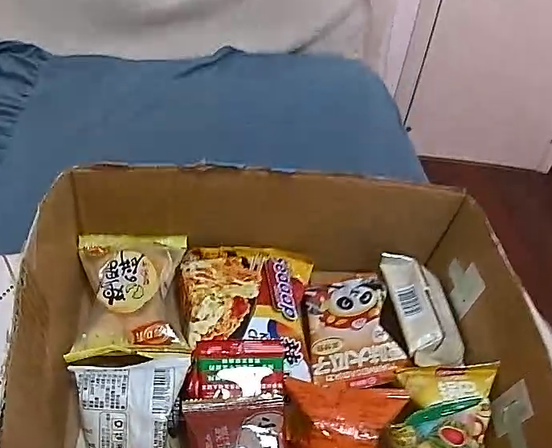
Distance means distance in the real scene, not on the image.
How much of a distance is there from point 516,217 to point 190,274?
182.3 cm

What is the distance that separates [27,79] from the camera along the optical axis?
4.257 ft

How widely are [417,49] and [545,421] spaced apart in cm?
165.9

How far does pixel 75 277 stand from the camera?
356 millimetres

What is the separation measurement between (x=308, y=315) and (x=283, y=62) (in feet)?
4.03

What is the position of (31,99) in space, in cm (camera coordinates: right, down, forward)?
(-66.6, -37.8, 123.8)

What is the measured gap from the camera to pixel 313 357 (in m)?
0.37

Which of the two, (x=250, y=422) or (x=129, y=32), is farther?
(x=129, y=32)

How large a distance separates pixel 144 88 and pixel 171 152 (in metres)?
0.31

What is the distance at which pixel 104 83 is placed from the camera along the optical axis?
1.31 m

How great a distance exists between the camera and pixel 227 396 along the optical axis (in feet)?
0.99

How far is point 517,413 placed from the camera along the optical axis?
0.31 m

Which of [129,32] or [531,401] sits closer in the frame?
[531,401]

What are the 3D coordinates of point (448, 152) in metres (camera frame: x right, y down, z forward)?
(0.755, -0.335, 2.080)

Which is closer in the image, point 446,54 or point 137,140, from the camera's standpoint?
point 137,140

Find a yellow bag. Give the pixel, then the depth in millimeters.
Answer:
(127, 302), 337 millimeters

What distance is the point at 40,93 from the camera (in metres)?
1.26

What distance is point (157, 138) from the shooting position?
1153 mm
